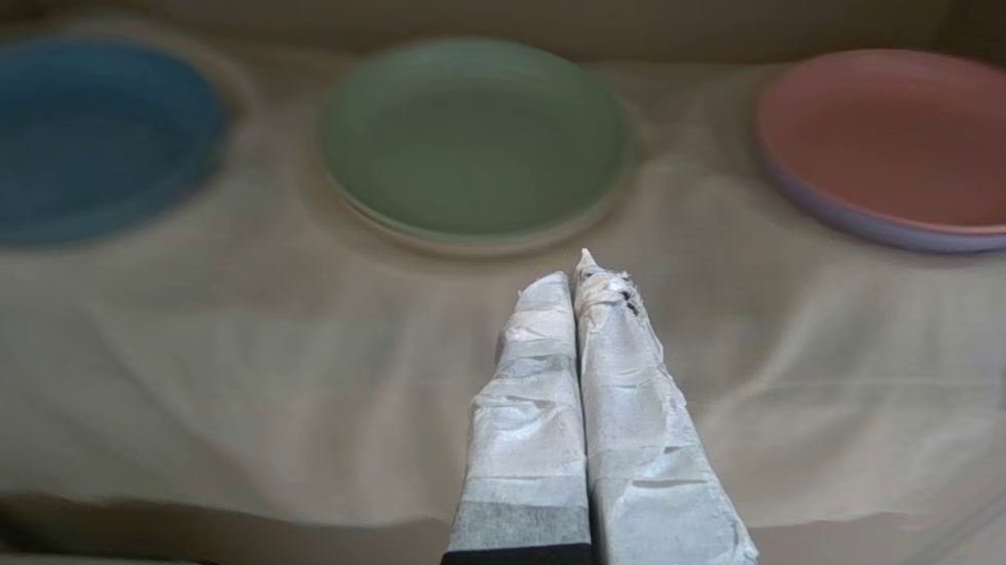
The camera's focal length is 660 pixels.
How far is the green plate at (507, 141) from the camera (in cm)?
40.9
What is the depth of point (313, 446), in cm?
39.4
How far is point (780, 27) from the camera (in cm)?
55.2
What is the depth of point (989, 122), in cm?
43.9
